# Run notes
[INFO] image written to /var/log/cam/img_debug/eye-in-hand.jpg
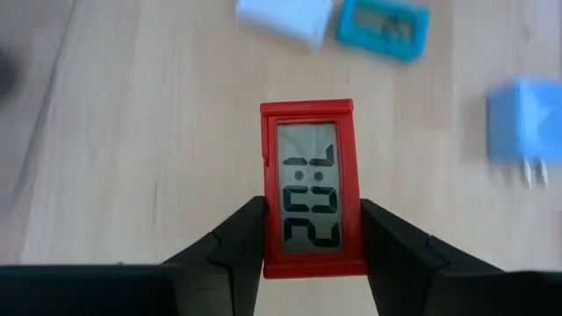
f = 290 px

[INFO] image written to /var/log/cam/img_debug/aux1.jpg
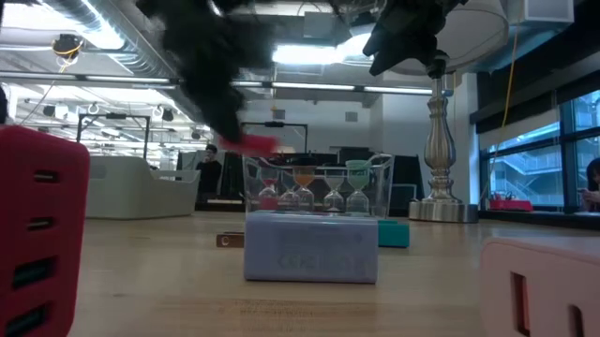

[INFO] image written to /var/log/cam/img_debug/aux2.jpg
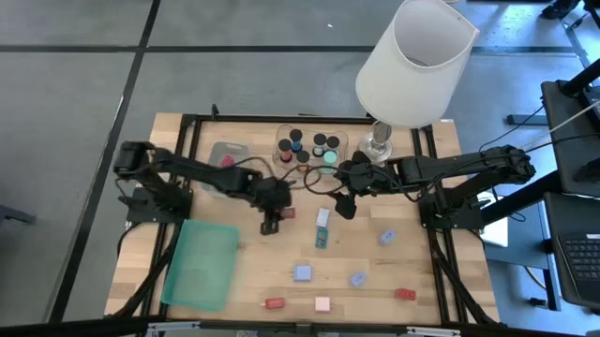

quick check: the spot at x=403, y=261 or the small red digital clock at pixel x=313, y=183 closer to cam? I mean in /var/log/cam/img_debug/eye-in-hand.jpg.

The spot at x=403, y=261

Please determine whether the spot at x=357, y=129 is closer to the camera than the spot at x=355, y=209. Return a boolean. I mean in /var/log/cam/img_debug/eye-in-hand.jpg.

False

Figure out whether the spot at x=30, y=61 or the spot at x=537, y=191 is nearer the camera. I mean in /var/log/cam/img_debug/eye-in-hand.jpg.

The spot at x=30, y=61

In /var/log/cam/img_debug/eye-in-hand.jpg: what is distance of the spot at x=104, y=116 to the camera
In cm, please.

18.6 centimeters

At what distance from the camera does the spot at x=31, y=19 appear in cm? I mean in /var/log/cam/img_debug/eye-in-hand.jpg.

18.7 centimeters

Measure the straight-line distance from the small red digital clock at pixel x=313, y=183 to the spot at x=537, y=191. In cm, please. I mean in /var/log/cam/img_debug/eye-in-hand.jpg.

21.8 centimeters

